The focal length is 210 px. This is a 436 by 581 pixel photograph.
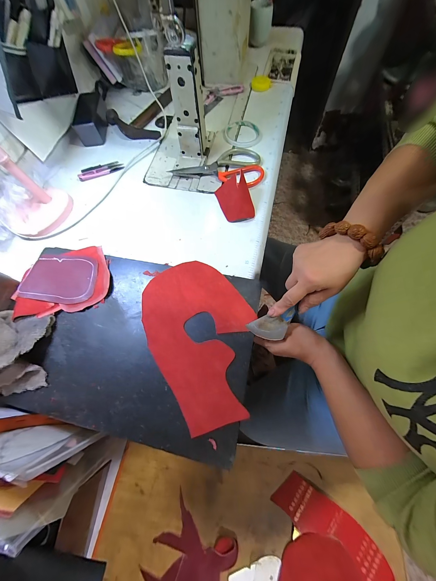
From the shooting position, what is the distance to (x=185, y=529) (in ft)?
1.43

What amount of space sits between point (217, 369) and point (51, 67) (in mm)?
710

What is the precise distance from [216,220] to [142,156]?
0.886 ft

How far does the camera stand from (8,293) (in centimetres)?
34.7

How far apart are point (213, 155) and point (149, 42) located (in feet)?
1.23

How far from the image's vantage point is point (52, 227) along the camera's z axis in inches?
17.23

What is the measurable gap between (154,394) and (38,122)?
2.065 ft

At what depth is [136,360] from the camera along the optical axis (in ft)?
1.03

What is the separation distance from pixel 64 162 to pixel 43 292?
0.36 meters

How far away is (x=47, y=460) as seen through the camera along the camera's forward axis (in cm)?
24.4

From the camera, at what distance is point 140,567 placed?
41.9 cm

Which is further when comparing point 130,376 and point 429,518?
point 130,376

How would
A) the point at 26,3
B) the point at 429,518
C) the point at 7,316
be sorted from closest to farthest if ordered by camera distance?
the point at 429,518
the point at 7,316
the point at 26,3

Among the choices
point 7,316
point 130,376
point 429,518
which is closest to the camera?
point 429,518

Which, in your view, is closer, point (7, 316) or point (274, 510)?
point (7, 316)

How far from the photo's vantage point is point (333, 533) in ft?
1.33

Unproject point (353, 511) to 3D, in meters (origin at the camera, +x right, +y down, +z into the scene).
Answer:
(0.261, 0.426, 0.412)

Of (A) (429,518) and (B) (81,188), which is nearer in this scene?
(A) (429,518)

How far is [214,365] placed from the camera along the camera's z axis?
0.30 m

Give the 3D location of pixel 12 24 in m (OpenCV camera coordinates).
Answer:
(-0.361, -0.468, 0.375)

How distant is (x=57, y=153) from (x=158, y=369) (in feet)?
1.91

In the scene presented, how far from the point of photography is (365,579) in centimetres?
37.9

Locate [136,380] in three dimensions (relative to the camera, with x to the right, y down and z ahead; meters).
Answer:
(-0.116, 0.127, 0.302)
